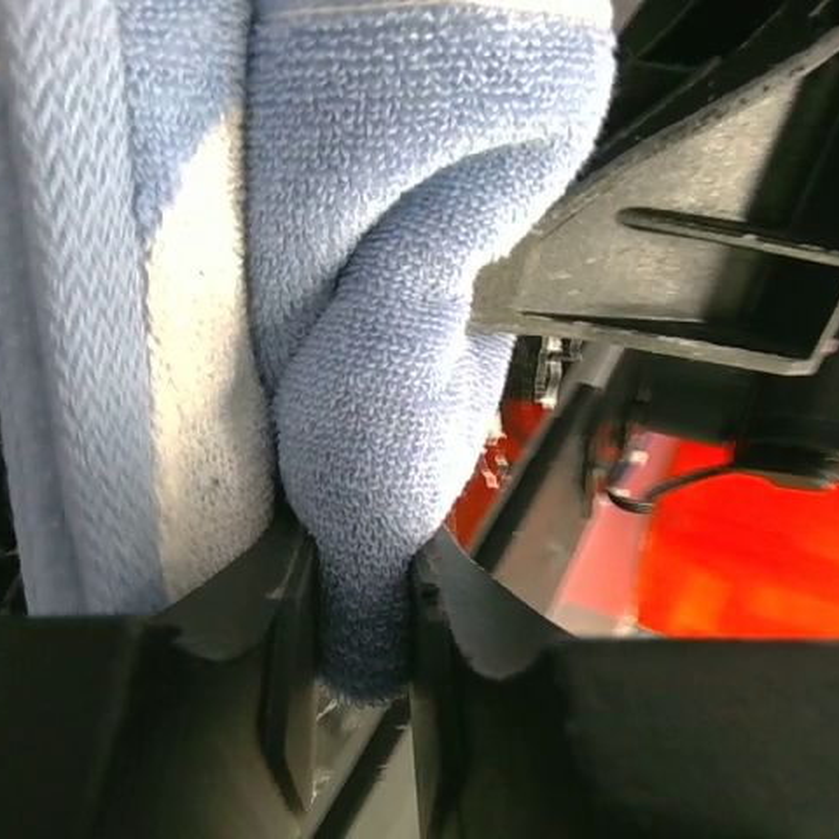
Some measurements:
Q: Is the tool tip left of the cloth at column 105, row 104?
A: nope
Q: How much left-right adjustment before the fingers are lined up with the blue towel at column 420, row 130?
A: 0.8 centimeters right
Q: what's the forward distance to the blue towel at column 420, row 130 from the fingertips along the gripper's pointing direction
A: ~0.8 centimeters
